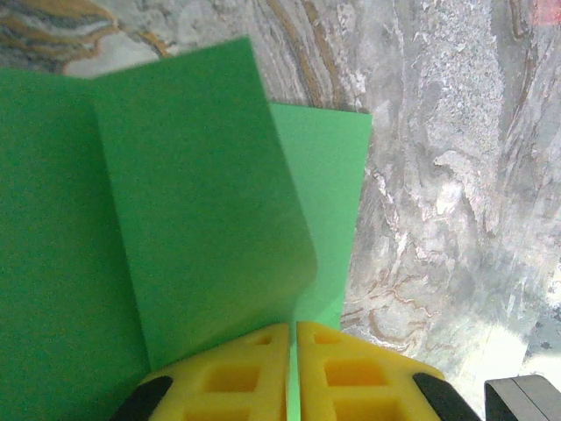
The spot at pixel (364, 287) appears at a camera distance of 117 mm.
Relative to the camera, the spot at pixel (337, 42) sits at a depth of 78 mm.
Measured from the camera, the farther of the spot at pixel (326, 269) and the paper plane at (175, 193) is the spot at pixel (326, 269).
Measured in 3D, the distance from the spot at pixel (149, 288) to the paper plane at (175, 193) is 18 mm.
